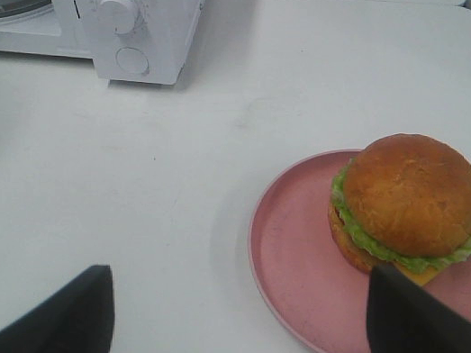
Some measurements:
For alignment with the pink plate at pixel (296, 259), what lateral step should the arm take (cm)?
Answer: Right: 5.1 cm.
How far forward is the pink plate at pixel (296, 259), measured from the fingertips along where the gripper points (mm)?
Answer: 230 mm.
